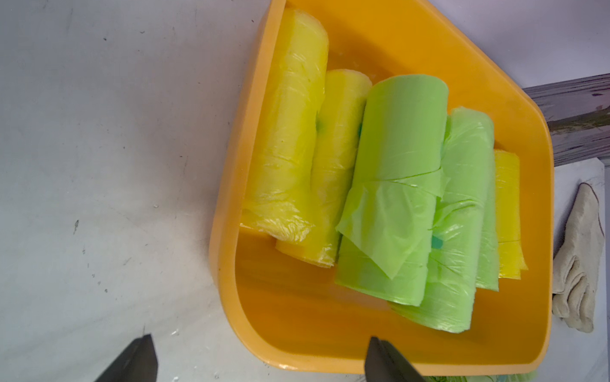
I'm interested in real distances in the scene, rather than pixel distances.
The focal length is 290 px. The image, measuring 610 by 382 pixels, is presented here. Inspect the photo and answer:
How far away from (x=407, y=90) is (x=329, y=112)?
0.05 m

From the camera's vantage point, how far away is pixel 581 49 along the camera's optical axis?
459 mm

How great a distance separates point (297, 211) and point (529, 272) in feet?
0.97

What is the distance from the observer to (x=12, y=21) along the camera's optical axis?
13.9 centimetres

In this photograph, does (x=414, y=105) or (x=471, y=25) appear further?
(x=471, y=25)

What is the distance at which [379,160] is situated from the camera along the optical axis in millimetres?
180

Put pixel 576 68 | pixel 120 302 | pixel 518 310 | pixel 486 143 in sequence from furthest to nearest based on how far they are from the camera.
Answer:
pixel 576 68, pixel 518 310, pixel 486 143, pixel 120 302

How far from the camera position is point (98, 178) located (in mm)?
157

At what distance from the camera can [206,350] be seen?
7.29 inches

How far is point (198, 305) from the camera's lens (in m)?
0.18

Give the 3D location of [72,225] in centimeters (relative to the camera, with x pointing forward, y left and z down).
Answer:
(14.8, 13.1, 1.8)

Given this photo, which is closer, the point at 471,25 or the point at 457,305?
the point at 457,305

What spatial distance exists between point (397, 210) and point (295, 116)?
78mm

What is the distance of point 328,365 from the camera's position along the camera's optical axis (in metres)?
0.15

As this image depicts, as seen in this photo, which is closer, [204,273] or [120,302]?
[120,302]

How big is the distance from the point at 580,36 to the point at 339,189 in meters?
0.47

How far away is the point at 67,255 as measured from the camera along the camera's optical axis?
0.15m

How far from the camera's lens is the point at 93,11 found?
0.16 metres

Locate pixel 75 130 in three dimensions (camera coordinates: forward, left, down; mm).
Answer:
(152, 132, -32)

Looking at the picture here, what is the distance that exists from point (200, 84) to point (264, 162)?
0.08 m

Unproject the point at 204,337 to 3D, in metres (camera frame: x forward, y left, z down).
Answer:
(0.185, 0.067, 0.092)

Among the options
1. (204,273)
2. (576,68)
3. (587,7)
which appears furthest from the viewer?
(576,68)

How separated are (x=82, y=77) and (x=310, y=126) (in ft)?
0.45
